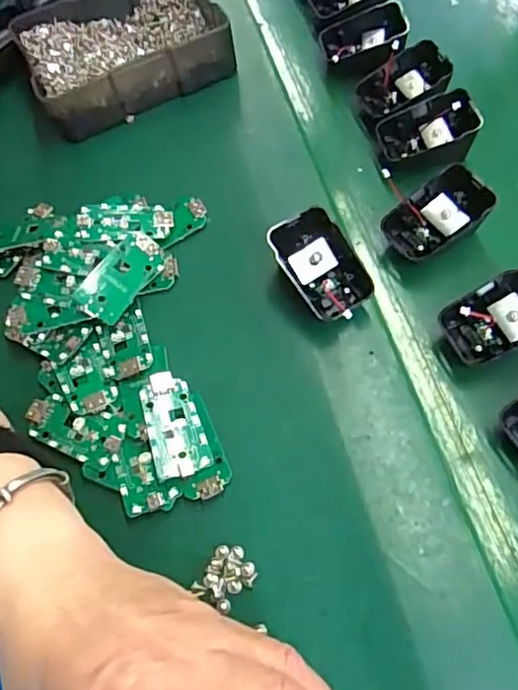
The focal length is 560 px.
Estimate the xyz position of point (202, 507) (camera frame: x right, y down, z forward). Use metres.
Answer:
(-0.031, 0.092, 0.322)

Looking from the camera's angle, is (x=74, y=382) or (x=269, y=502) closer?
(x=269, y=502)

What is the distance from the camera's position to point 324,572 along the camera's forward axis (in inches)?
11.91

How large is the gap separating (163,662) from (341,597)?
0.430 feet

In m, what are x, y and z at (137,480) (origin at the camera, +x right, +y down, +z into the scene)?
(-0.069, 0.078, 0.329)

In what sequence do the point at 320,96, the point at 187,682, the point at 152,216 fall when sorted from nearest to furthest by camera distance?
the point at 187,682
the point at 152,216
the point at 320,96

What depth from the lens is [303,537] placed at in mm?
311

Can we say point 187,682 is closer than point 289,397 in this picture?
Yes

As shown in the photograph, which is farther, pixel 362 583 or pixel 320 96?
pixel 320 96

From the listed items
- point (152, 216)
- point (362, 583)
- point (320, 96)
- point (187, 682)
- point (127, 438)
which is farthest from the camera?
point (320, 96)

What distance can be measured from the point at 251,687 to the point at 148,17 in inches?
20.34

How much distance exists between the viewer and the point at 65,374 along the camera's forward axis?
1.184ft

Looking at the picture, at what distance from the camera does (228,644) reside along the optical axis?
0.20 metres

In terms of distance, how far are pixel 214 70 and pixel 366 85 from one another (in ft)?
0.41

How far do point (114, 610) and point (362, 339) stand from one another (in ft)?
0.71

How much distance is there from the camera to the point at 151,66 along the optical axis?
437 millimetres

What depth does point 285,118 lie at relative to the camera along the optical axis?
442 mm

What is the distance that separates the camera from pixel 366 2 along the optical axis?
0.47 meters

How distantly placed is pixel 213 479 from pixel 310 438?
0.199 feet

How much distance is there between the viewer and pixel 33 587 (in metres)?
0.22

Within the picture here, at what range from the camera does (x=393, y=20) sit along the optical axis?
456 millimetres

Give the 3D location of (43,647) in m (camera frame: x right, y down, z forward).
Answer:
(-0.074, 0.105, 0.201)

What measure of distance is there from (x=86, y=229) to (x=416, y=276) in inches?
9.16
